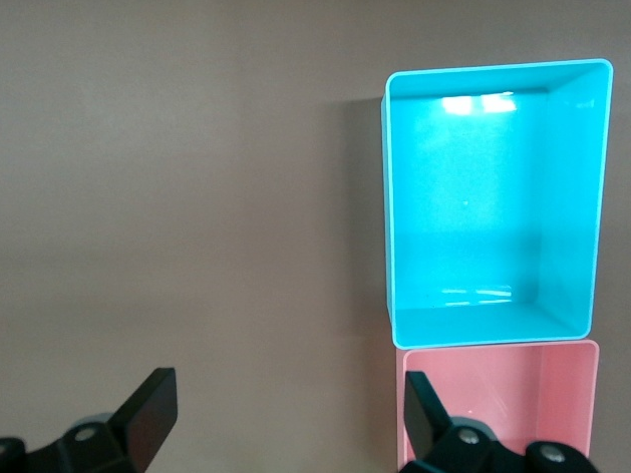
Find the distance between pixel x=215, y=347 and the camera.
about 579 millimetres

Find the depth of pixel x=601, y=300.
about 555 millimetres

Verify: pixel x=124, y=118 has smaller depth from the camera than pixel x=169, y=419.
no

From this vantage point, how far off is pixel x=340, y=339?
about 573 millimetres

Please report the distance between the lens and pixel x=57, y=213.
about 545 millimetres

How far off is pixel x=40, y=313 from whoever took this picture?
about 572 millimetres

